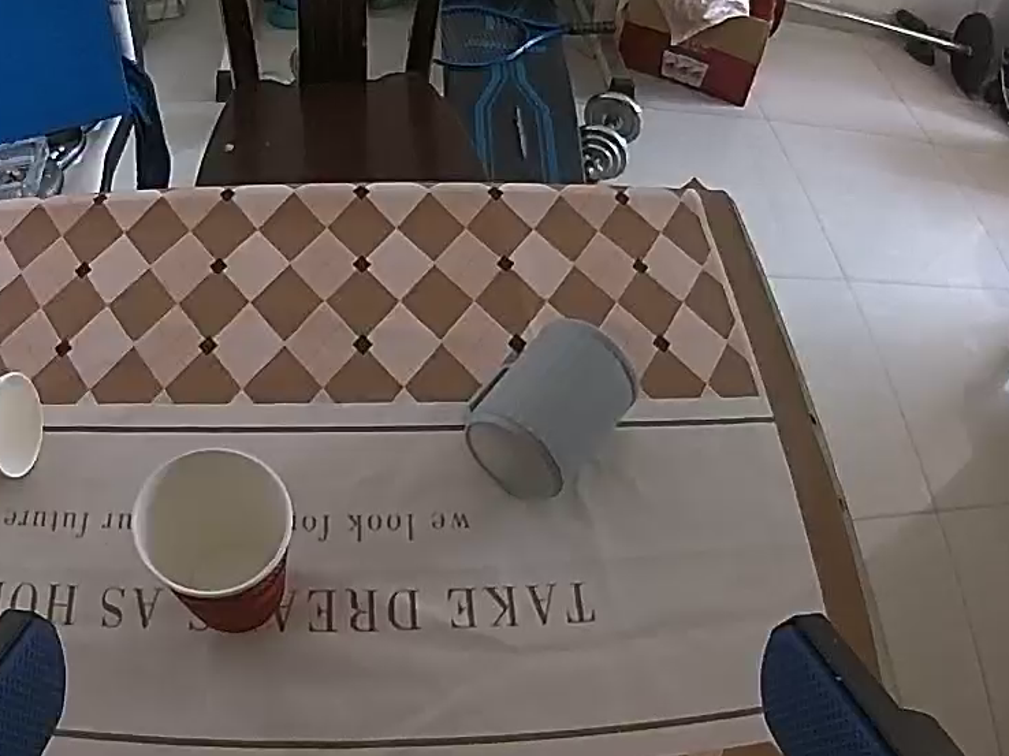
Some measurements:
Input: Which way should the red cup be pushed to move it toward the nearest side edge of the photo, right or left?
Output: left
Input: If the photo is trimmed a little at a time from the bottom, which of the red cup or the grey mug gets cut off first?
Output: the red cup
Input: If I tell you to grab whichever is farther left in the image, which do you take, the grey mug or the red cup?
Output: the red cup
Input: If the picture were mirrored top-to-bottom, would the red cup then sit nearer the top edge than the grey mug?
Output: yes
